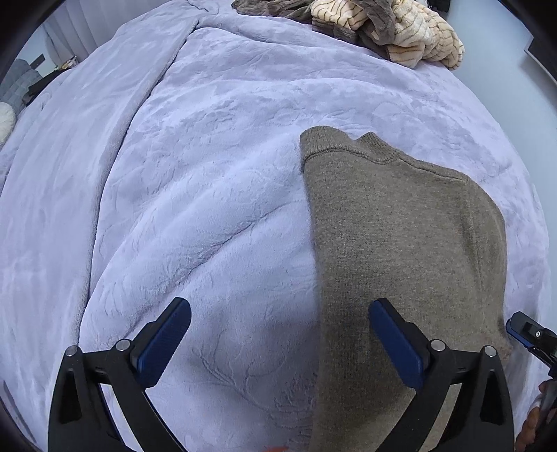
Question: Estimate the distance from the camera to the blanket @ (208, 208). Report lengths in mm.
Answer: 162 mm.

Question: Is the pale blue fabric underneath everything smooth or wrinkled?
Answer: Wrinkled, with some long creases

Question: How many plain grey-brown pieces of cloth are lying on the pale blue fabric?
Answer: There is one plain grey-brown piece of cloth.

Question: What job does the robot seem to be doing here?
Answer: Handling or folding laundry

